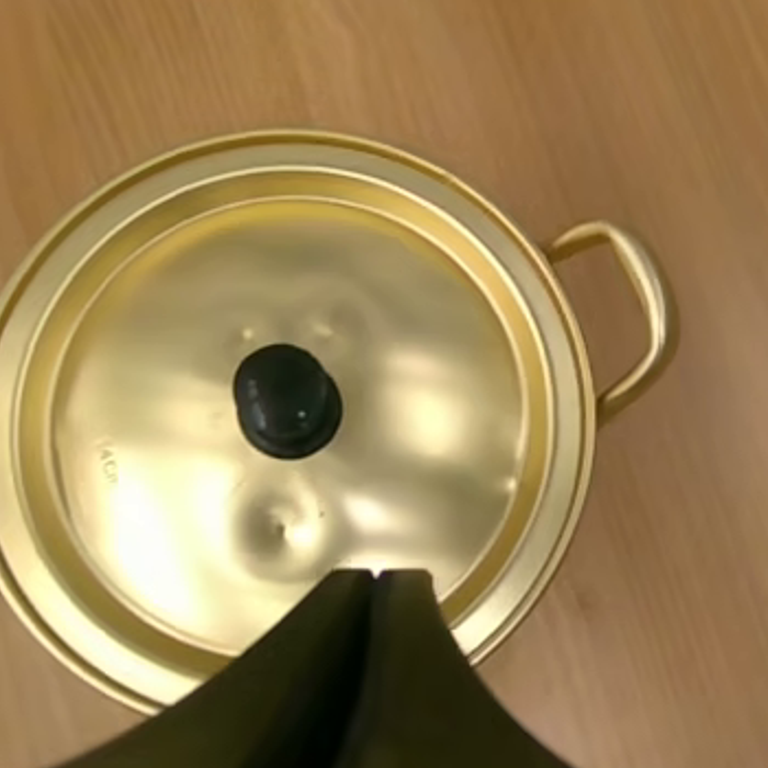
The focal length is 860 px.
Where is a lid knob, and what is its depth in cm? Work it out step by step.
Pixel: (284, 389)
Endpoints: (287, 345), (287, 457)
Apparent size = 457 - 345 = 112 px
Physical size ≈ 2.8 cm
Distance = focal length · physical size / apparent size = 860 · 2.8 / 112 = 21.5 cm
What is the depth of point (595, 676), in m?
0.292
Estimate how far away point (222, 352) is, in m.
0.235
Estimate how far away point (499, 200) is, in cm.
33.8
